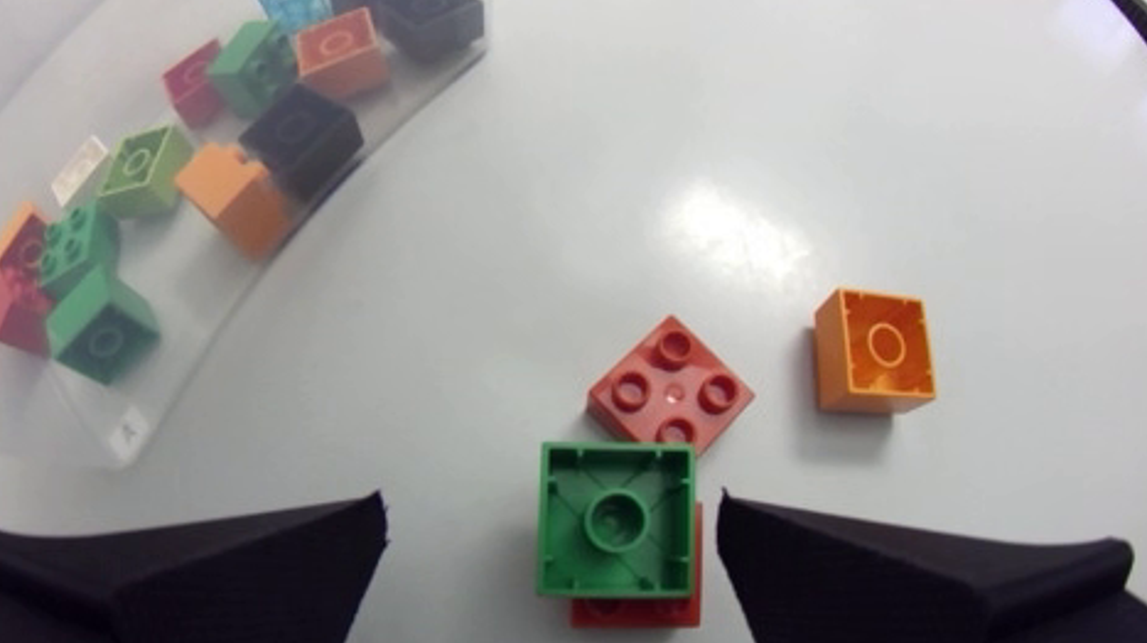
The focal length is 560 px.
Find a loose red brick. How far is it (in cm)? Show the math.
Position in the image: (669, 386)
Opposite edges: (625, 357), (710, 442)
Apparent size = sqrt((710 - 625)^2 + (442 - 357)^2) = 120 px
Physical size: about 3.1 cm
Distance from the camera = focal length * physical size / apparent size = 560 * 3.1 / 120 = 14.5 cm
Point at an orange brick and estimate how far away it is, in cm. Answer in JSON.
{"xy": [875, 354], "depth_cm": 13.9}
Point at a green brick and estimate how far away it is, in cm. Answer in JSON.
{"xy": [617, 511], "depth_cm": 11.3}
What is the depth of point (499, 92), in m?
0.196
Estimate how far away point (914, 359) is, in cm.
14.0
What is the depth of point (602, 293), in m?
0.168
